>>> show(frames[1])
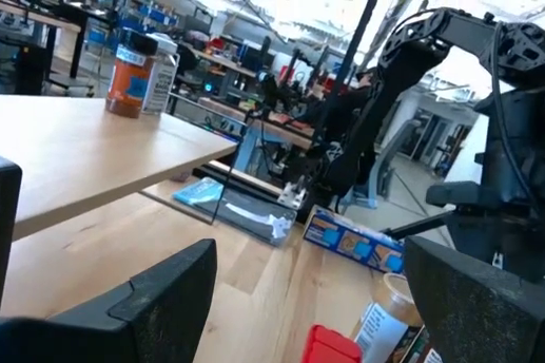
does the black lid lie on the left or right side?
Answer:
left
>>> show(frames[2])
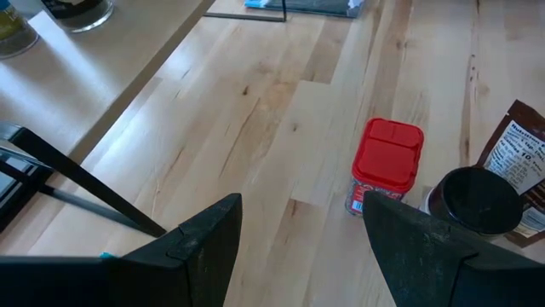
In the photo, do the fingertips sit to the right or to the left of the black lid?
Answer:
left
